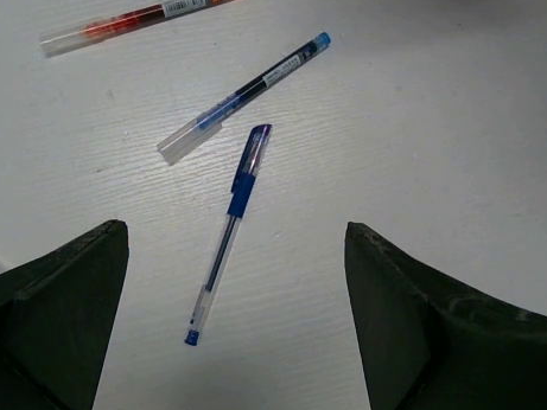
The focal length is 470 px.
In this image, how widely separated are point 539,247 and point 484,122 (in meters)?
0.095

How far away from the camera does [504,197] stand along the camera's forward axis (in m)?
0.335

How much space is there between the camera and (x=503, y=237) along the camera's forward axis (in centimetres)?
33.1

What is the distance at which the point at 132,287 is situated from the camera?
0.962 feet

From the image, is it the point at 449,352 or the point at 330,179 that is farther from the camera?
the point at 330,179

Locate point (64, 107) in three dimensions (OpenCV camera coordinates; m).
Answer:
(-0.138, -0.064, 0.297)

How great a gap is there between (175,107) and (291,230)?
113mm

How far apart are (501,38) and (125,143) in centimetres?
28.4

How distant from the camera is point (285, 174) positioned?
1.030ft

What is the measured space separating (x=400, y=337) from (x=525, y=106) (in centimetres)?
31.2

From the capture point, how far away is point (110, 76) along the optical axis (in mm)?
303

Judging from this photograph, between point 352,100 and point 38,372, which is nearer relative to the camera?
point 38,372

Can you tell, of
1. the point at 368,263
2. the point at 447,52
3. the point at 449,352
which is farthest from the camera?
the point at 447,52

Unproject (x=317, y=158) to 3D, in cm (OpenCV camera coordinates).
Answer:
(3.0, -3.2, 31.8)

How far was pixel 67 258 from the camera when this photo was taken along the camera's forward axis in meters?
0.106

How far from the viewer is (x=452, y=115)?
1.100 feet

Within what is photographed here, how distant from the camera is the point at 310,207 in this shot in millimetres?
314

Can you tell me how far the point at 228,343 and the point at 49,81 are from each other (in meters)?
0.208

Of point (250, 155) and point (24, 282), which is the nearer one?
point (24, 282)

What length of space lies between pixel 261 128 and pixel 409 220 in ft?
0.390

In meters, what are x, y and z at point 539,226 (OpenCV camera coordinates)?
(0.187, 0.015, 0.336)

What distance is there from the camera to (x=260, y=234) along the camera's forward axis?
1.010 feet

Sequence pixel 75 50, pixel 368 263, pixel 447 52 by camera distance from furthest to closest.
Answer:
pixel 447 52, pixel 75 50, pixel 368 263
